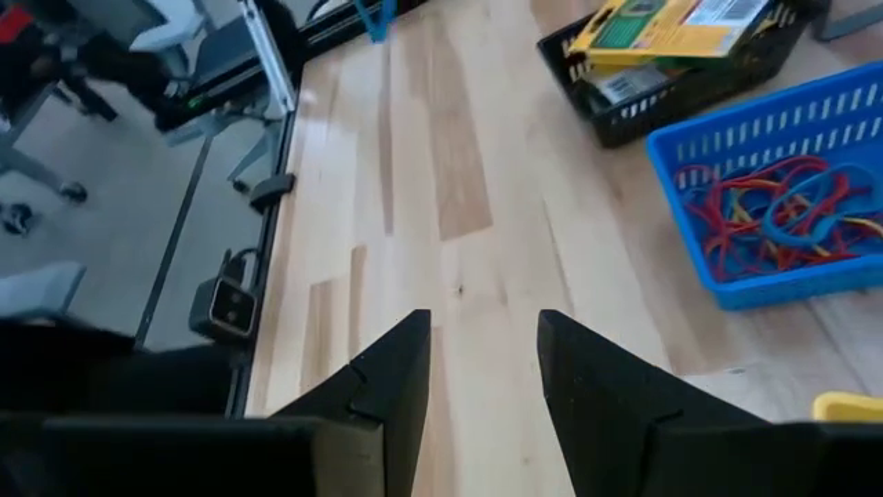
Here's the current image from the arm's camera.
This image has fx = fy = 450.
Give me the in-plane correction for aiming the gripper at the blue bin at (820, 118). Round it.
21 cm to the right, 4 cm up

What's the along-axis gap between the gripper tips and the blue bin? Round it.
18 cm

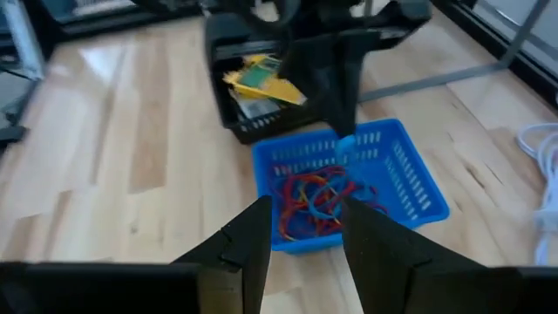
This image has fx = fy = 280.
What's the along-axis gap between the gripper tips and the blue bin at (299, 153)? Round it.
19 cm

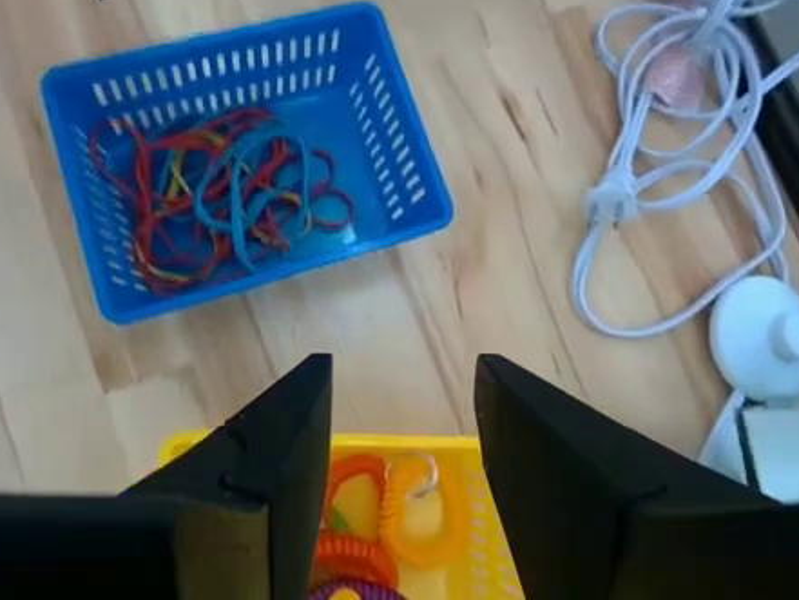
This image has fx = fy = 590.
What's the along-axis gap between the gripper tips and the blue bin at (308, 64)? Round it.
22 cm

